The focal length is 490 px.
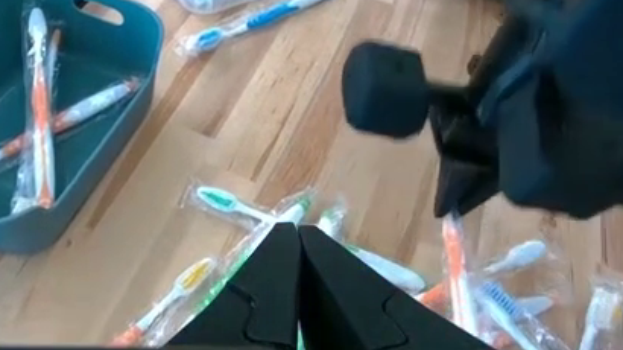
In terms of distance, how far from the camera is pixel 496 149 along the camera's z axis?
0.287 m

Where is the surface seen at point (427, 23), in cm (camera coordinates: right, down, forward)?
(11.8, -15.7, 52.6)

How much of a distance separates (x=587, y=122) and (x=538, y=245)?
185mm

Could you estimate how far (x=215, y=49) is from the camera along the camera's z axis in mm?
454

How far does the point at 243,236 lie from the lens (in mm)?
360

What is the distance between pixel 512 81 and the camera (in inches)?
9.87

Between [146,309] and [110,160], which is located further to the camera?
[110,160]

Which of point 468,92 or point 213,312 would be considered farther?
point 468,92

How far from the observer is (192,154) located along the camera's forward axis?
38.9cm

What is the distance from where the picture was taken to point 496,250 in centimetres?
39.5

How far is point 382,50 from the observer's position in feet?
0.924

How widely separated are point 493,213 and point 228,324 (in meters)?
0.382

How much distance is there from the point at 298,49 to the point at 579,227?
0.284 meters

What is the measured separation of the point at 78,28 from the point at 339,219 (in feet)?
0.876

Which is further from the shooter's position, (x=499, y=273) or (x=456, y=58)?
(x=456, y=58)

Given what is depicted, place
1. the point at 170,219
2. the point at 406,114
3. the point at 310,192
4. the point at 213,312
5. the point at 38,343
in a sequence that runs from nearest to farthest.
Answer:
the point at 213,312
the point at 406,114
the point at 38,343
the point at 170,219
the point at 310,192

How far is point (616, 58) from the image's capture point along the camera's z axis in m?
0.170

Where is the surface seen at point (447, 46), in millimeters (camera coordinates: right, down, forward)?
(135, -130, 513)

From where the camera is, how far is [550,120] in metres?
0.234

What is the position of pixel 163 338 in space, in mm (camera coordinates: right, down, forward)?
(-95, 105, 306)

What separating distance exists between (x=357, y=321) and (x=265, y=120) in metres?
0.364

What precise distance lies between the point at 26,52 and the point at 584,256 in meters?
0.462

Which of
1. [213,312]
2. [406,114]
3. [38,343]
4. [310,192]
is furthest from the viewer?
[310,192]
